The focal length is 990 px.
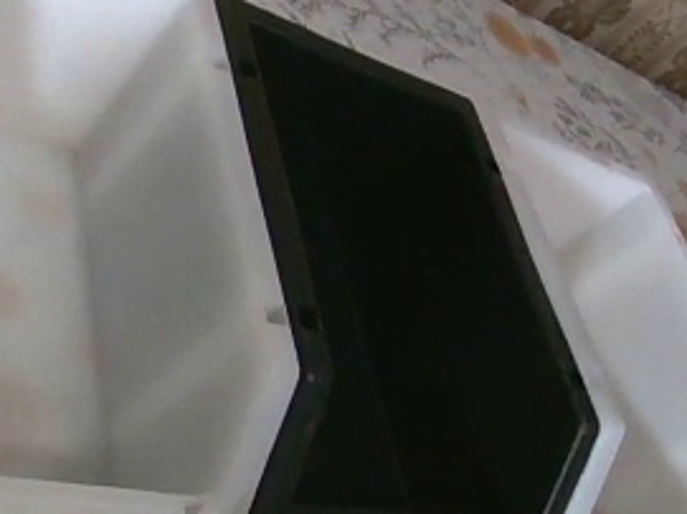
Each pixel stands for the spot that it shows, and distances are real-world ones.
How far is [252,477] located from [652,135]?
0.581m

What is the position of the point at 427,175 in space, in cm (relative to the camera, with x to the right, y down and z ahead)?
(3.0, -3.0, 38.3)

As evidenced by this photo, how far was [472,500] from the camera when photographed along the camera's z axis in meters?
0.335

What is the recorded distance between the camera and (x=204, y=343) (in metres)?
0.254

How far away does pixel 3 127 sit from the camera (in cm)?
32.6

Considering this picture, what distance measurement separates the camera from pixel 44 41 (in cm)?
30.6

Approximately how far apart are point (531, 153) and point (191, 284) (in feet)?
0.636

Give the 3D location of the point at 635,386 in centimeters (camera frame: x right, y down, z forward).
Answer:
(12.4, 5.6, 44.1)

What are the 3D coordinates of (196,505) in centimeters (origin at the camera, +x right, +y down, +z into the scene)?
(-3.7, 6.2, 24.0)

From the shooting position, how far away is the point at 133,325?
289 mm

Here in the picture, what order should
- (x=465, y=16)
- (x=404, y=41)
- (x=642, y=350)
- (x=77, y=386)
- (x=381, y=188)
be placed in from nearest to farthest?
(x=77, y=386) → (x=381, y=188) → (x=642, y=350) → (x=404, y=41) → (x=465, y=16)

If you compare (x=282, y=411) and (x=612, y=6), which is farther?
(x=612, y=6)

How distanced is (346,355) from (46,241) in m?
0.124

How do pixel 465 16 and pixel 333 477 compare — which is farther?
pixel 465 16

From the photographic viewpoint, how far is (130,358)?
0.285 metres

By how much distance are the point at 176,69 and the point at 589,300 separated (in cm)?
24.4

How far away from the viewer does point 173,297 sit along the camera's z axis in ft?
0.896

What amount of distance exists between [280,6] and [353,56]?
17.0 centimetres

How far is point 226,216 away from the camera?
0.264 meters

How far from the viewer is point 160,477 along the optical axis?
10.12 inches

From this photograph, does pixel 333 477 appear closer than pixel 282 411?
No

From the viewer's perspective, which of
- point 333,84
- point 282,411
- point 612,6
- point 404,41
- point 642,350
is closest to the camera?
point 282,411

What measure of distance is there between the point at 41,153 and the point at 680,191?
51.3 centimetres
